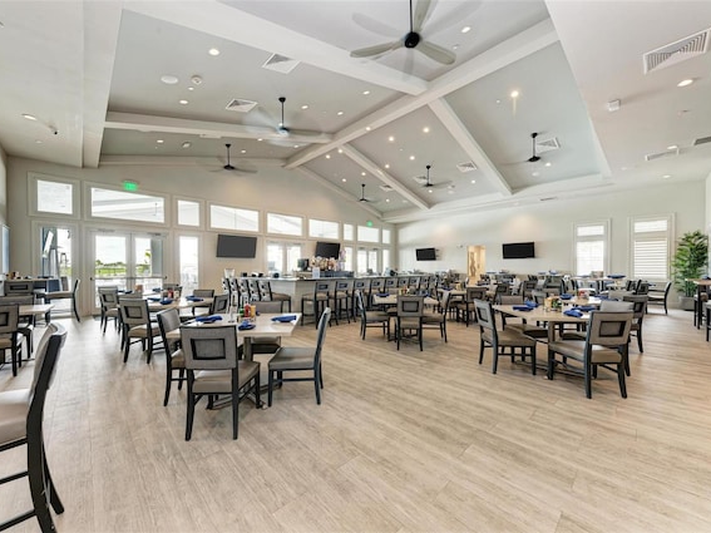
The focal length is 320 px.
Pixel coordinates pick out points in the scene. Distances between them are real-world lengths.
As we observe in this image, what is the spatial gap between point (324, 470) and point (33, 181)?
31.9ft

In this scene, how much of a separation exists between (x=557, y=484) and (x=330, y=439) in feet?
4.88

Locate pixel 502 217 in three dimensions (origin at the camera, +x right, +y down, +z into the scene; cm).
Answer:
(598, -201, 1324)

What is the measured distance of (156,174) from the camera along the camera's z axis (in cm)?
919

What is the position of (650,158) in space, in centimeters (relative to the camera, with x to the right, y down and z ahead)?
(652, -239, 727)

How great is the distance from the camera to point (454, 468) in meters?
2.11

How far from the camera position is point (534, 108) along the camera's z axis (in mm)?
7404

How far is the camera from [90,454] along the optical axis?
7.14 feet

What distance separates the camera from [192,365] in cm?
238

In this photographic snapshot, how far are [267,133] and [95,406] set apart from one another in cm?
672

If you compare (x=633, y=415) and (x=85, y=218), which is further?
(x=85, y=218)

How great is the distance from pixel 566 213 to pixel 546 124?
5027mm

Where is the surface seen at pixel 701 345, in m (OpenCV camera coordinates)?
(5.49, 1.25, 5.24)

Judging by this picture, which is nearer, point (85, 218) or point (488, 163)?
point (85, 218)

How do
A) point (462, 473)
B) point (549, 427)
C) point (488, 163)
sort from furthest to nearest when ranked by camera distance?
point (488, 163)
point (549, 427)
point (462, 473)

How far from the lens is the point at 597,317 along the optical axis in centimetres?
323

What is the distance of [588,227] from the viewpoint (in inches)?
445

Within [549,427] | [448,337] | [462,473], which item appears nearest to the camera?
[462,473]

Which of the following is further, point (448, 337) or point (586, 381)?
point (448, 337)

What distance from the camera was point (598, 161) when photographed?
9148mm

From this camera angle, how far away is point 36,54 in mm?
3515

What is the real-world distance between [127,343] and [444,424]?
164 inches

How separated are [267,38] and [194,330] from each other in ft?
13.3
